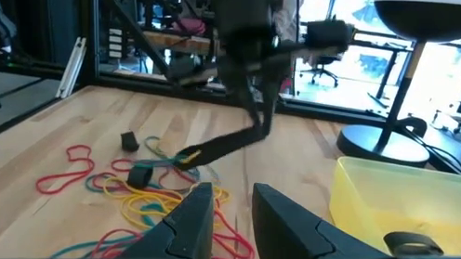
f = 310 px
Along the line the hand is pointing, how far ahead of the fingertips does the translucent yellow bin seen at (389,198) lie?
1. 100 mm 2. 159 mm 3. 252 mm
3.
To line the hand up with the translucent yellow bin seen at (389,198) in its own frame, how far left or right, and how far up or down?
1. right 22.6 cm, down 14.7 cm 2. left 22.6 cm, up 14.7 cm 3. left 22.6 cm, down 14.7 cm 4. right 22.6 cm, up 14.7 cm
1.
